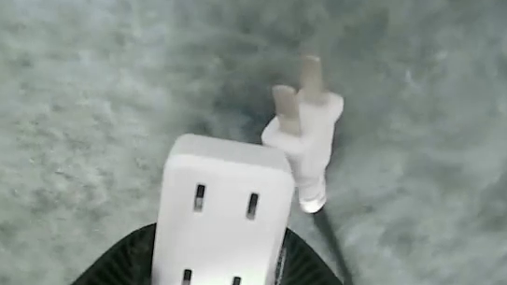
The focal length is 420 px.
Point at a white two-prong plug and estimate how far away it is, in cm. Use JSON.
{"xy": [306, 139], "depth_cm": 11.9}
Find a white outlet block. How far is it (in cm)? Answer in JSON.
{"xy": [220, 237], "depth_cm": 10.8}
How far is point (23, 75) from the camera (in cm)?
11.4
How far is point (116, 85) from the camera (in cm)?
11.7
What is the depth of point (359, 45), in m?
0.113
